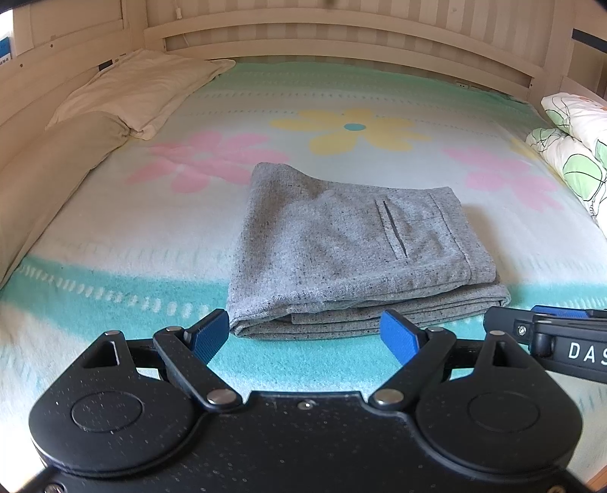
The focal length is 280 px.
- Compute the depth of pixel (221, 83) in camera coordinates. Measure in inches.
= 31.5
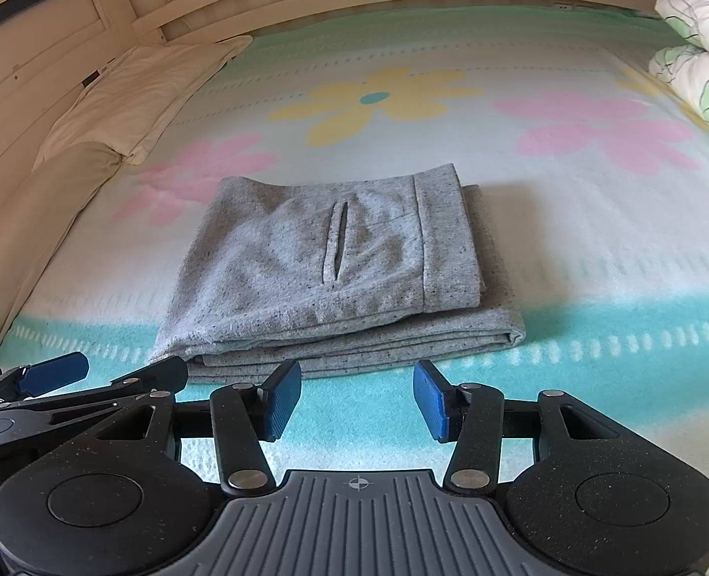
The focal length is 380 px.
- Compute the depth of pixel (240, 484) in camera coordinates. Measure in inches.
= 2.3
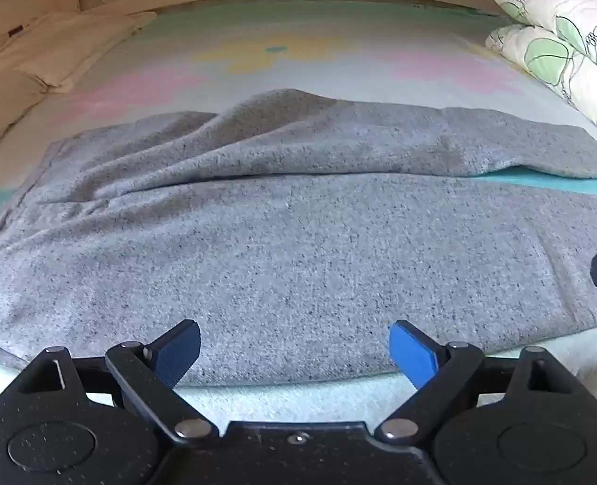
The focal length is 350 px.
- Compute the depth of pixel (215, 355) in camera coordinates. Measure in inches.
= 7.9
